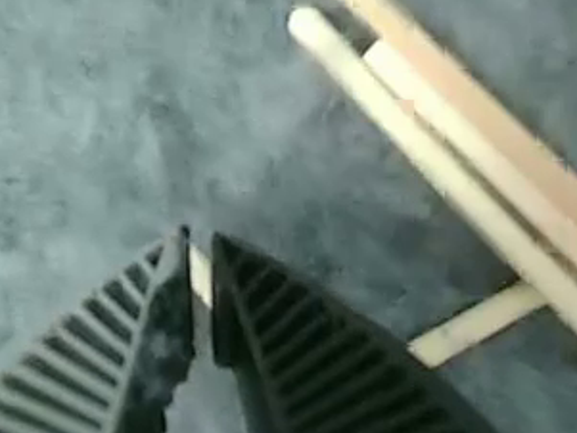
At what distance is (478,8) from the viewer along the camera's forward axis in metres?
0.155

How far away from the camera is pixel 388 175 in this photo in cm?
15.5

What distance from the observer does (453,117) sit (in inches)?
5.73

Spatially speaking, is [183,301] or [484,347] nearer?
[183,301]

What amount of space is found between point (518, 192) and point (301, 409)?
0.229ft

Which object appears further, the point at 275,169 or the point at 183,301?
the point at 275,169

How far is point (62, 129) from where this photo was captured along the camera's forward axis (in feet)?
0.502

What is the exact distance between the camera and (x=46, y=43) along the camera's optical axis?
0.153 metres

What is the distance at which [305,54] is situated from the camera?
0.504 feet

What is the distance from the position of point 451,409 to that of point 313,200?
0.068 metres

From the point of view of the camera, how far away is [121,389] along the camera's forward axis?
0.095 metres

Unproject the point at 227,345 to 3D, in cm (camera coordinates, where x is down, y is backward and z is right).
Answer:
(1.7, -11.9, -0.8)

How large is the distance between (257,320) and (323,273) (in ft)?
0.157

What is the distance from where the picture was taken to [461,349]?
0.154m

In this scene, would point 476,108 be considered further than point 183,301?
Yes

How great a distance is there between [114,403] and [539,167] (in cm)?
8.7

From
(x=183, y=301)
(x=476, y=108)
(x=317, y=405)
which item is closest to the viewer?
(x=317, y=405)

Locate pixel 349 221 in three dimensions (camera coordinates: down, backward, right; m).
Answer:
(0.001, -0.155, 0.011)

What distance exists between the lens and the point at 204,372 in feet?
0.507

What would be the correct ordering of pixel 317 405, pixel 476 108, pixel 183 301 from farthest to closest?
pixel 476 108 → pixel 183 301 → pixel 317 405

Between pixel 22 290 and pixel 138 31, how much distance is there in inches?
1.96

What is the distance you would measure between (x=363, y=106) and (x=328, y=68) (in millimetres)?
11

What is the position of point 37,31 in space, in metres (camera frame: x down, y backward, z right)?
(-0.033, -0.153, -0.045)
